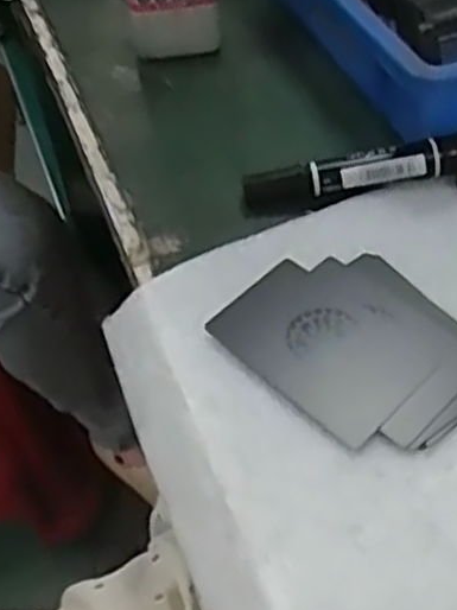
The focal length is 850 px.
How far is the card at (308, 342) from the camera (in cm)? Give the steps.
Edges: (257, 281), (401, 404)
Physical size ≈ 7.9 cm
Size in the image = √((401 − 257)² + (404 − 281)²) = 189 px
Depth = focal length × physical size / size in the image = 850 × 7.9 / 189 = 35.5 cm
